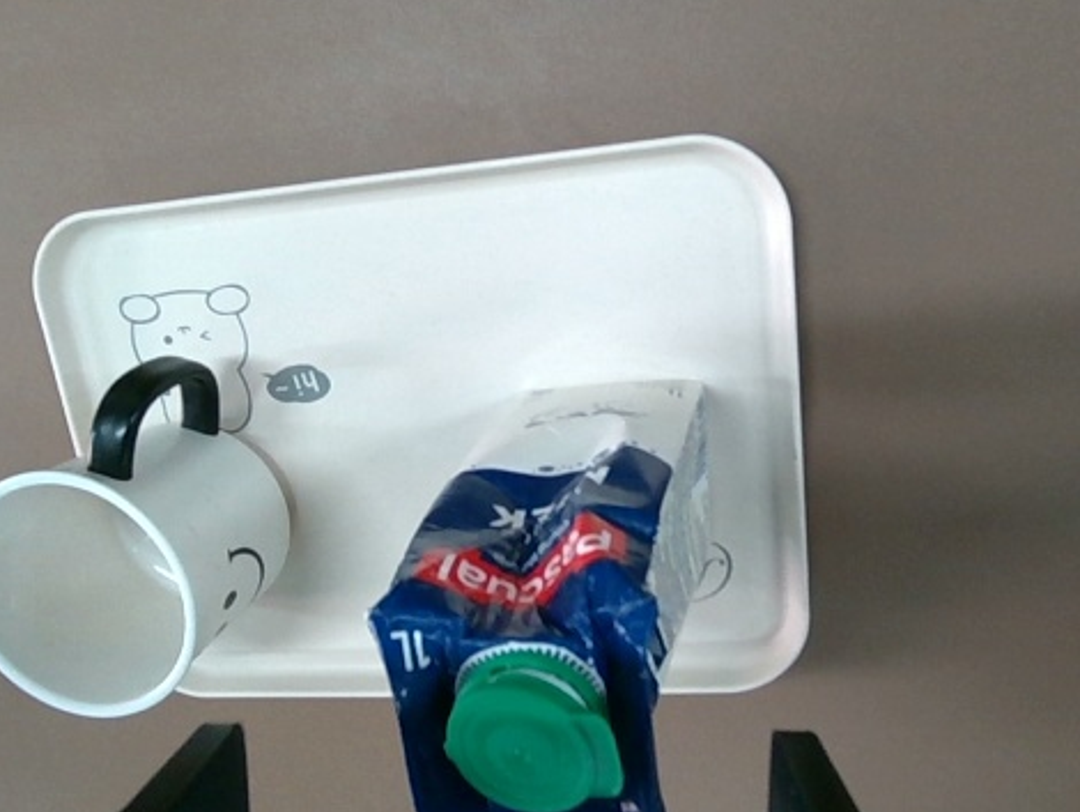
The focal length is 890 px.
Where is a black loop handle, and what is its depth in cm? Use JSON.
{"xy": [148, 380], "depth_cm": 31.7}
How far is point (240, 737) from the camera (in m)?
0.15
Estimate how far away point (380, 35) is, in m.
0.33
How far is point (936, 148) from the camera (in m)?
0.31
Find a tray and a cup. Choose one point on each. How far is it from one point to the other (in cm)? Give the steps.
Tray: at (368, 311), depth ~ 35.7 cm
Cup: at (102, 569), depth ~ 37.7 cm
Offset across the image ~ 16.0 cm
Depth offset = 37.7 - 35.7 = 2.0 cm
Total distance = sqrt(offset across the image**2 + depth offset**2) = sqrt(16.0**2 + 2.0**2) = 16.1 cm
